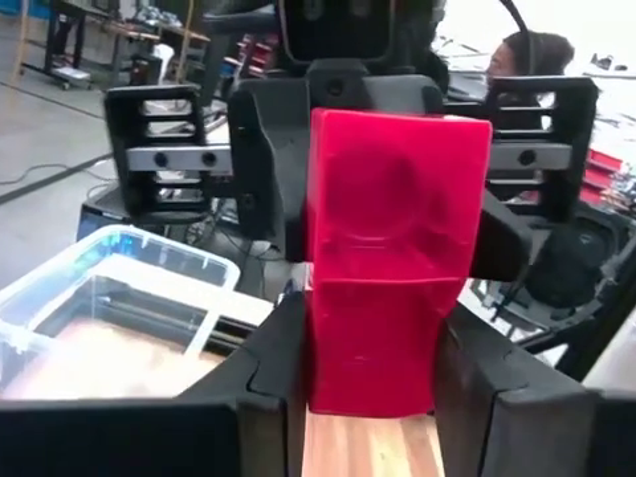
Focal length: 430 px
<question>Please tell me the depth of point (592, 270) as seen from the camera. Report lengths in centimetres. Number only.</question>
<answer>193.5</answer>
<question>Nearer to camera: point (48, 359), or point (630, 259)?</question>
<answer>point (48, 359)</answer>
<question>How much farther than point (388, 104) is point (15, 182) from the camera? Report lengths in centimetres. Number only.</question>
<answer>256.8</answer>
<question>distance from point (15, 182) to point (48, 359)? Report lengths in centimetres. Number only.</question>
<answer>292.8</answer>
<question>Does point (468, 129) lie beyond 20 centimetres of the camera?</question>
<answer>no</answer>
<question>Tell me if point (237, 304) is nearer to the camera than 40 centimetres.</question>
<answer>no</answer>
